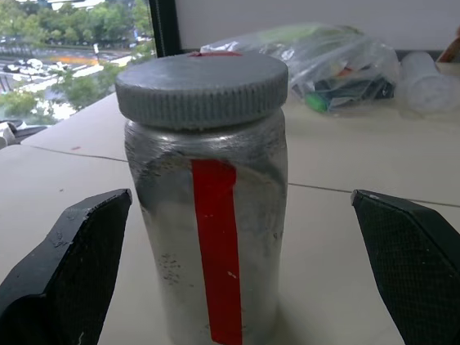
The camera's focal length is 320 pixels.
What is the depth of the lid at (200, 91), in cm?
8.1
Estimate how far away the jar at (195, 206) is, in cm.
9.7
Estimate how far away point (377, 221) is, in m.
0.086
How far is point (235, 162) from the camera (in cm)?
8.2
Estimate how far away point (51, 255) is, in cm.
6.3
